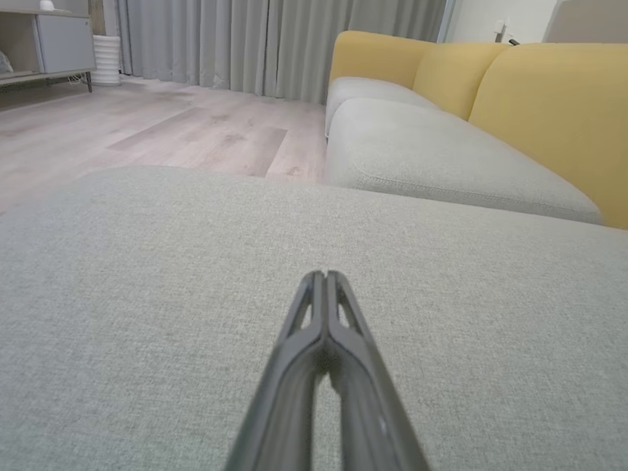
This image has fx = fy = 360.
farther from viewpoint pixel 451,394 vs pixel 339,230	Pixel 339,230
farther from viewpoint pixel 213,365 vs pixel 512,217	Pixel 512,217
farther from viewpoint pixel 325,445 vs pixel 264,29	Pixel 264,29
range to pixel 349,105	136 cm
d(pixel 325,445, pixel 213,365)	7 cm
